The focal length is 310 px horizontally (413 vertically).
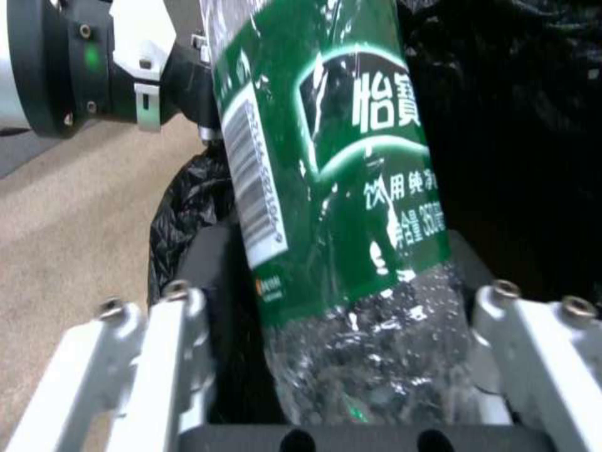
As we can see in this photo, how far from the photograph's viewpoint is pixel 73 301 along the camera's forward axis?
56.1 centimetres

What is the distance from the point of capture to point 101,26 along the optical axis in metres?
0.161

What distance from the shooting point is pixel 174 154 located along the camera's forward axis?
2.241 ft

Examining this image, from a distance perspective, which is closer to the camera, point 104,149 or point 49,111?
point 49,111

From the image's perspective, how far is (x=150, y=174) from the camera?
2.178 feet

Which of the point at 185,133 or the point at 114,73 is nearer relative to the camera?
the point at 114,73

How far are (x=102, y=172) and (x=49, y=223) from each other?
12.5 cm

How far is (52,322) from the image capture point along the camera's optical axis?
0.547 metres

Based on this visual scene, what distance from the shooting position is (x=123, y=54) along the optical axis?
16.7cm

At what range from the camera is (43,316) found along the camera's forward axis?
0.552m

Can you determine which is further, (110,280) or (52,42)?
(110,280)

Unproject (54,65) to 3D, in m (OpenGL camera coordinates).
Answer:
(-0.127, 0.062, -0.155)

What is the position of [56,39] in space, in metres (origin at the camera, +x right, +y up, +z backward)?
(-0.124, 0.072, -0.154)

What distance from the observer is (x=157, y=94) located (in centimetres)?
17.9

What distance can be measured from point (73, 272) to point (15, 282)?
0.339 ft

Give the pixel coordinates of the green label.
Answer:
(338, 163)

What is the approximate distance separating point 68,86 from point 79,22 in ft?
0.085

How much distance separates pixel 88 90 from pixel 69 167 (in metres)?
0.642
